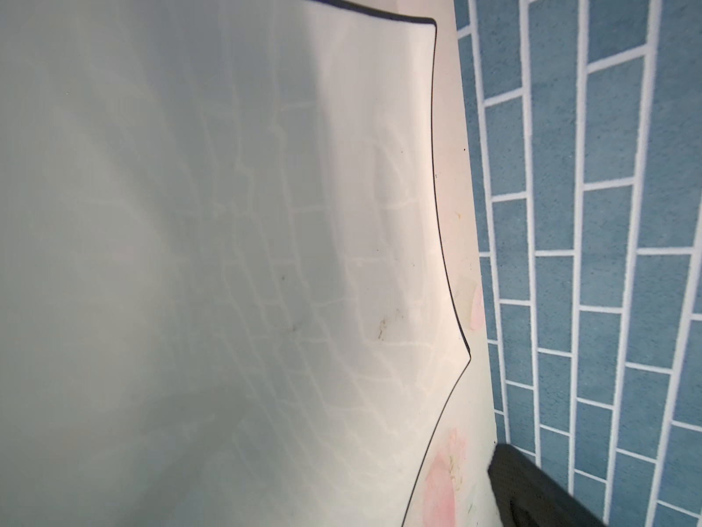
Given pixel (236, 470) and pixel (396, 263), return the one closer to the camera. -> Should be pixel (236, 470).
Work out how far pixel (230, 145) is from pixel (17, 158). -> About 5.9 centimetres.
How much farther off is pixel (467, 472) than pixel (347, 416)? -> by 16.3 centimetres
